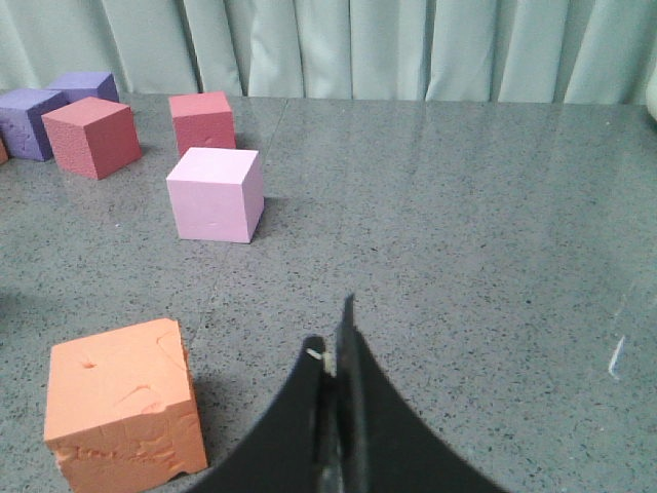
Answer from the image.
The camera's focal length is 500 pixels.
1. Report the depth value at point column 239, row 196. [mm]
408 millimetres
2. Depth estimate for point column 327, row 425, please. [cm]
8.8 centimetres
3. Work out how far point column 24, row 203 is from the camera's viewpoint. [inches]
19.3 inches
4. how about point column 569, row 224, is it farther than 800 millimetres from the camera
no
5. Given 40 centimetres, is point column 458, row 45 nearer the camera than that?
no
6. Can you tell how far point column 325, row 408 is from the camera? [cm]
8.8 centimetres
